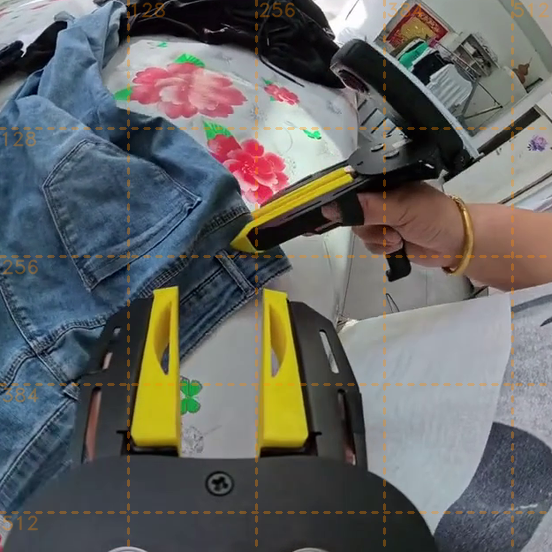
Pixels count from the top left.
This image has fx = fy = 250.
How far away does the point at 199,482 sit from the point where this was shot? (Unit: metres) 0.041 metres
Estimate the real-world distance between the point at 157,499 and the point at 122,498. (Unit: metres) 0.008 metres
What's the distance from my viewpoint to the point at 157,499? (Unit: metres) 0.036 metres
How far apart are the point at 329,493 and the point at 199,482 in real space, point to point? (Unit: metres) 0.031 metres
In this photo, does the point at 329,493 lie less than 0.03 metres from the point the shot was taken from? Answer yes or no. no
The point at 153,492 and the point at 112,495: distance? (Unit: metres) 0.010 metres
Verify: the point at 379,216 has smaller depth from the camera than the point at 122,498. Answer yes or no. no
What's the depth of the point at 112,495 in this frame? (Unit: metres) 0.033 metres
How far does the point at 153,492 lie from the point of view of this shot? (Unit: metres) 0.037 metres
